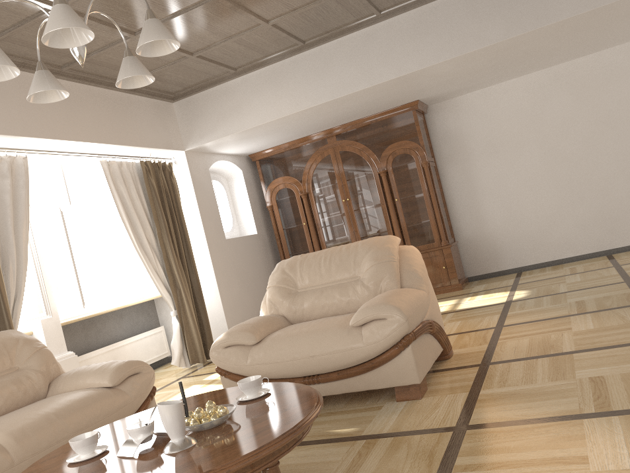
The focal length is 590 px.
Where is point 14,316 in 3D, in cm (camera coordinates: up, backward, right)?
(-59, -433, -223)

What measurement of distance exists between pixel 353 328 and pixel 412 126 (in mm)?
4241

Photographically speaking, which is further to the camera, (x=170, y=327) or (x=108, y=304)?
(x=170, y=327)

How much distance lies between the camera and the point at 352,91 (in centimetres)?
578

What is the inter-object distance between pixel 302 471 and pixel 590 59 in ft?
20.0

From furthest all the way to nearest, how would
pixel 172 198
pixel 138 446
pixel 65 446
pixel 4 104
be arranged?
pixel 172 198
pixel 4 104
pixel 65 446
pixel 138 446

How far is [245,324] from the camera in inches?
146

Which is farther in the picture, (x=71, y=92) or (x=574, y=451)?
(x=71, y=92)

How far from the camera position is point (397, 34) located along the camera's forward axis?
5.57 metres

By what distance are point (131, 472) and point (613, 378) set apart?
7.22 ft

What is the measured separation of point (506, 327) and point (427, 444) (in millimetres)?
2090

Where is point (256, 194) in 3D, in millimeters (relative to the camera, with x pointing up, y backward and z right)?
(570, -7893, -793)

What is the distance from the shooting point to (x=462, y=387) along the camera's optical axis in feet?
10.5

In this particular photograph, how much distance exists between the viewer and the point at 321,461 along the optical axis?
8.63 ft

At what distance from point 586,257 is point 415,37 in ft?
11.2

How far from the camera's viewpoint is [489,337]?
4.22 meters

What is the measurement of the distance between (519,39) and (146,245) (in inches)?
159

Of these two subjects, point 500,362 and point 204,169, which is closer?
point 500,362

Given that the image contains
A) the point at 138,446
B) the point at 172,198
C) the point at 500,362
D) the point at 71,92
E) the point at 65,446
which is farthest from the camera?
the point at 172,198

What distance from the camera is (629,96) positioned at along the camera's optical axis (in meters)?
6.64

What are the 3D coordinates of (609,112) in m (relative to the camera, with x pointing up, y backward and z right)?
(1.41, -6.73, 3.37)

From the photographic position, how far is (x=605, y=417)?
2.36 m

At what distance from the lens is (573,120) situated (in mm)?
6873
